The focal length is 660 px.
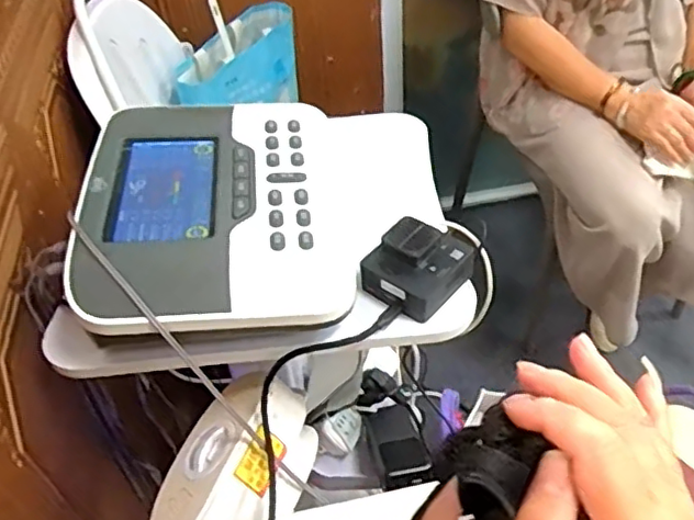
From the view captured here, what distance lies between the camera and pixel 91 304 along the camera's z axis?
1.662ft

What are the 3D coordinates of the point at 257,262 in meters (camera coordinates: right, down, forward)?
(-0.072, 0.002, 0.532)

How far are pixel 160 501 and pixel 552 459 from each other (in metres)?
0.42

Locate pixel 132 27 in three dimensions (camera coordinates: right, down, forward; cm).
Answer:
(-34.7, -37.6, 106.9)

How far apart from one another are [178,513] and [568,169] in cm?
76.0

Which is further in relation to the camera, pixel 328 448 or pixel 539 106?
pixel 539 106

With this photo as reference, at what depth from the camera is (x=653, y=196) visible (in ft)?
3.07

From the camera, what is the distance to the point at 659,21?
1.03 metres

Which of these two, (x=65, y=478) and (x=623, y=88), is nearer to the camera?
(x=65, y=478)

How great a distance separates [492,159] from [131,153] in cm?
113.9

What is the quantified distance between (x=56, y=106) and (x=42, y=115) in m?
0.07

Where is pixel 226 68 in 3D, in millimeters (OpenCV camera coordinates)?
(-200, -319, 1099)

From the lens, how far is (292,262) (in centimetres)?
53.5

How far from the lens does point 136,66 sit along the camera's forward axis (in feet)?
3.58

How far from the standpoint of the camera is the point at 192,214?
58.8 centimetres

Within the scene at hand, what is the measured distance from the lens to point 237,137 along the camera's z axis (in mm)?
662

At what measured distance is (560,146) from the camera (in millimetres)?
1030

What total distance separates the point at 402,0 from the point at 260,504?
44.68 inches

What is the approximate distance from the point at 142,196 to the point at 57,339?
0.14 metres

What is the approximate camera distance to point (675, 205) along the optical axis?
3.435ft

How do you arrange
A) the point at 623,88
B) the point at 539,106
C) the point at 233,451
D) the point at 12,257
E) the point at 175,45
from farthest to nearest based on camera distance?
the point at 175,45 → the point at 539,106 → the point at 623,88 → the point at 12,257 → the point at 233,451

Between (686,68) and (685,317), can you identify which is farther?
(685,317)

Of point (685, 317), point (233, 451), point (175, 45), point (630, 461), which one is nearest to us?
point (630, 461)
